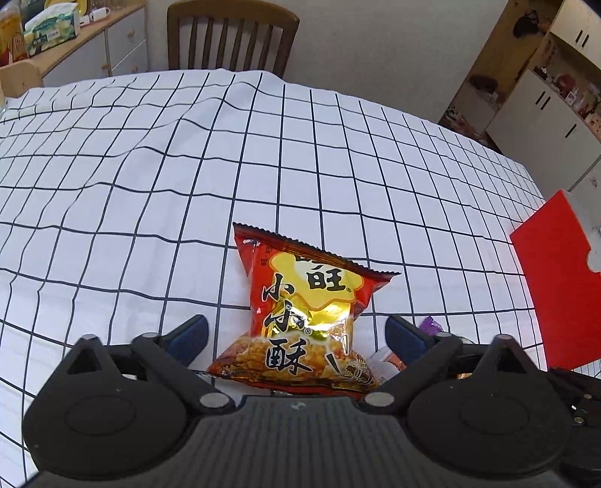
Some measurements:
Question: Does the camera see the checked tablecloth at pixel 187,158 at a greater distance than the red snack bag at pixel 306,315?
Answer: yes

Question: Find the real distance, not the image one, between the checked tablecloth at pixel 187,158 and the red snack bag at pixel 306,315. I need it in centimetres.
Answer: 19.7 cm

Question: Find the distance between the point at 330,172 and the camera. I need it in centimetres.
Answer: 27.7 cm

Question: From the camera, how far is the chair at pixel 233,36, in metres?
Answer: 0.733 m

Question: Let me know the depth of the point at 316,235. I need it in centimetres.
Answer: 23.3 cm

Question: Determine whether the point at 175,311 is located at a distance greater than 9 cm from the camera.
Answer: yes

